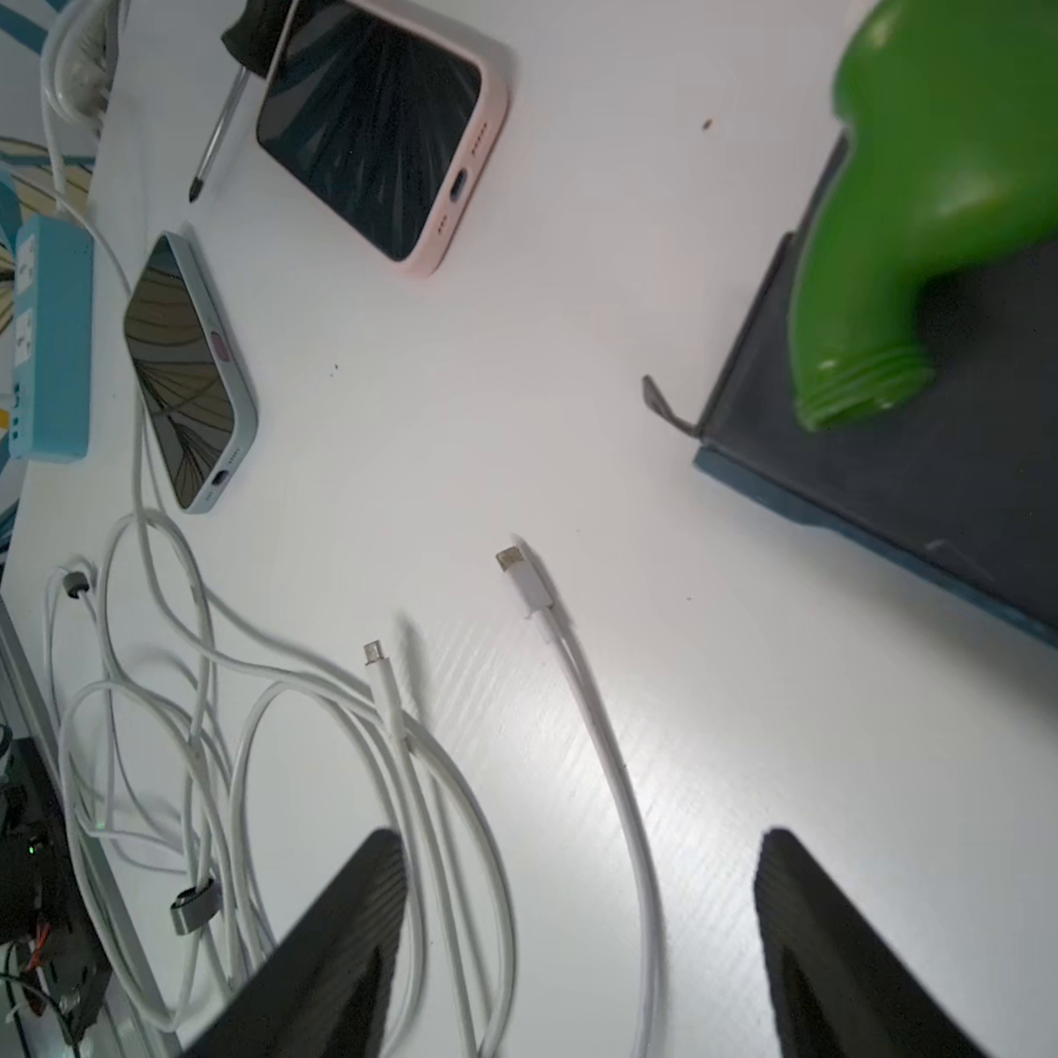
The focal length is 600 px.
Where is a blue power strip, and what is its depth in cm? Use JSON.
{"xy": [53, 244], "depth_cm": 41.6}
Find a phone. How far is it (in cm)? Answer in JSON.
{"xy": [199, 406], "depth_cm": 31.2}
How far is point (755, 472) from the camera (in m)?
0.115
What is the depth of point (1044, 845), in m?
0.123
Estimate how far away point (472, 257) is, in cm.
22.2
